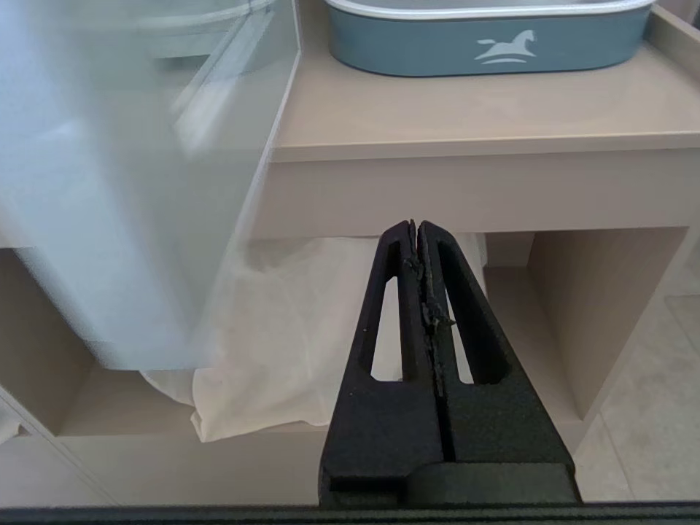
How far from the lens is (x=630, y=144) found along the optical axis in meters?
0.361

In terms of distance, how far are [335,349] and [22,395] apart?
1.460ft

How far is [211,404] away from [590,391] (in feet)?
1.848

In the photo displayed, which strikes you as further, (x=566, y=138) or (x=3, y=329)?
(x=3, y=329)

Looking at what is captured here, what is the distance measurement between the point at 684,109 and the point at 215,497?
93.4cm

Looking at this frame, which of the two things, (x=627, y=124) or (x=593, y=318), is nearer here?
(x=627, y=124)

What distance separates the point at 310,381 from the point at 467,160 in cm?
43.9

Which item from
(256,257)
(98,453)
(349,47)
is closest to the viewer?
(349,47)

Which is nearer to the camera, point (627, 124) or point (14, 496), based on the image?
point (627, 124)

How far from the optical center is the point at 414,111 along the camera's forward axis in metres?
0.406

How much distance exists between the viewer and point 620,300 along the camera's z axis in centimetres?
56.7

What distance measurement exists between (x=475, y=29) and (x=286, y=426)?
1.969 ft

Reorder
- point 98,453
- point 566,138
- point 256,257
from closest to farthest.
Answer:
point 566,138, point 256,257, point 98,453

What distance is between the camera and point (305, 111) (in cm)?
41.6

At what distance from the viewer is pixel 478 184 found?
0.398m

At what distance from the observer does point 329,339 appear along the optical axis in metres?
0.665

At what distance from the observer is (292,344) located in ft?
2.223

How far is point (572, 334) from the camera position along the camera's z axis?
0.721m

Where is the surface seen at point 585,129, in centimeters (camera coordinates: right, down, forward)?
(18.8, -10.7, 36.6)

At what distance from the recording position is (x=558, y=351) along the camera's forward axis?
781 mm

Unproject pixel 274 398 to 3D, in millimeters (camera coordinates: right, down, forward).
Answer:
(-114, 204, 717)

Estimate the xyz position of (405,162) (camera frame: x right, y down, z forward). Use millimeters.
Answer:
(45, -82, 383)

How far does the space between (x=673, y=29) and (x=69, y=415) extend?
3.145ft
